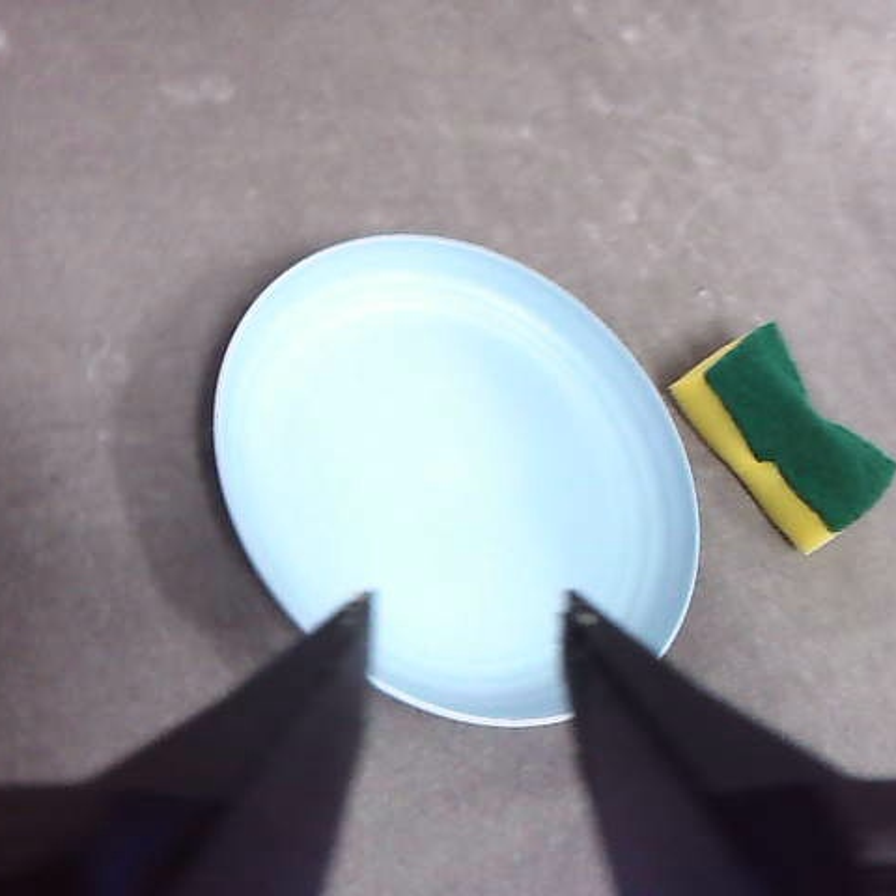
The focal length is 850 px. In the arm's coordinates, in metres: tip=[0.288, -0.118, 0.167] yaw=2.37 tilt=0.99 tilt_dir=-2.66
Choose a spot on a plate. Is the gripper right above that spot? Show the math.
Plate: pixel (443, 443)
Going straight down, the gripper lands at: (242, 796)
Offset right in the image ≈ 0.060 m
Offset up in the image ≈ 0.135 m
Image right, in the arm's axes = (cos(yaw), sin(yaw)) = (cos(2.37), sin(2.37)) = (-0.717, 0.697)
Image up, in the arm's axes = (-sin(yaw), cos(yaw)) = (-0.697, -0.717)
Move = offset right × image right + offset up × image up = 0.060 × (-0.717, 0.697) + 0.135 × (-0.697, -0.717) = (-0.137, -0.055) m
Goal = tip + move = (0.288, -0.118) + (-0.137, -0.055) = (0.151, -0.173) m
Length of the move = √((-0.137)² + (-0.055)²) = 0.148 m
Lined up (within 0.02 m)? 0.148 ≥ 0.02, so no
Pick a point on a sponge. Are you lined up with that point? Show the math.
Sponge: pixel (812, 475)
Going straight down, the gripper lands at: (242, 796)
Offset right in the image ≈ 0.241 m
Offset up in the image ≈ 0.154 m
Image right, in the arm's axes = (cos(yaw), sin(yaw)) = (cos(2.37), sin(2.37)) = (-0.717, 0.697)
Image up, in the arm's axes = (-sin(yaw), cos(yaw)) = (-0.697, -0.717)
Move = offset right × image right + offset up × image up = 0.241 × (-0.717, 0.697) + 0.154 × (-0.697, -0.717) = (-0.280, 0.058) m
Goal = tip + move = (0.288, -0.118) + (-0.280, 0.058) = (0.008, -0.060) m
Length of the move = √((-0.280)² + 0.058²) = 0.286 m
Lined up (within 0.02 m)? 0.286 ≥ 0.02, so no
